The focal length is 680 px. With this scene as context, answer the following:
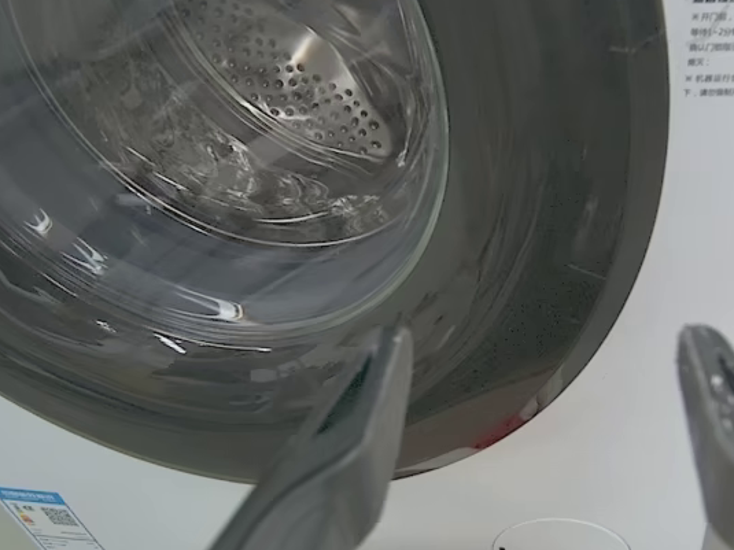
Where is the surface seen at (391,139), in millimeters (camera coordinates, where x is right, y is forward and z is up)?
(15, 408, 80)

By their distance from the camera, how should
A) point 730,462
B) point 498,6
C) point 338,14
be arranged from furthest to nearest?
1. point 338,14
2. point 498,6
3. point 730,462

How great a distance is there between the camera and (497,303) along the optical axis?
34.2 cm

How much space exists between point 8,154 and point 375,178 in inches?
8.52

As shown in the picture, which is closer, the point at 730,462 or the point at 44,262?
the point at 730,462

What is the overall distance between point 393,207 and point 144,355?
0.19 metres

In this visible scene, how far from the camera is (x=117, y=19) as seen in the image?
0.43 meters

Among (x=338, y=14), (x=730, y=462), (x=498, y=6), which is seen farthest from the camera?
(x=338, y=14)

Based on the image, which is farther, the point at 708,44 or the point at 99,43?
the point at 99,43

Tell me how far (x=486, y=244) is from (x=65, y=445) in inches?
16.62

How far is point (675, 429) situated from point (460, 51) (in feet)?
0.95

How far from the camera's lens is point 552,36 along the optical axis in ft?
0.82

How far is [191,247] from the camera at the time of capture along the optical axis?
1.606ft

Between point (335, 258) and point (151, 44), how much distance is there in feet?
0.53

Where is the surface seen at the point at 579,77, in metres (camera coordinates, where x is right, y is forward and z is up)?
(0.080, 0.252, 0.077)

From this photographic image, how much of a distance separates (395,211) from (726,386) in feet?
1.08

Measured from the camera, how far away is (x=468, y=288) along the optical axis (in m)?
0.35

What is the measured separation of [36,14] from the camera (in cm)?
43.4

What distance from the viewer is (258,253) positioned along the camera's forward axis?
18.82 inches

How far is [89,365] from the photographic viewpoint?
1.570ft

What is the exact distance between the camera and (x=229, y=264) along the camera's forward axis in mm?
481

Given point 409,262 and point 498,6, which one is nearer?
point 498,6

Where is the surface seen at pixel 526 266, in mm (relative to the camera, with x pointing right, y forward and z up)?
(75, 320, 5)
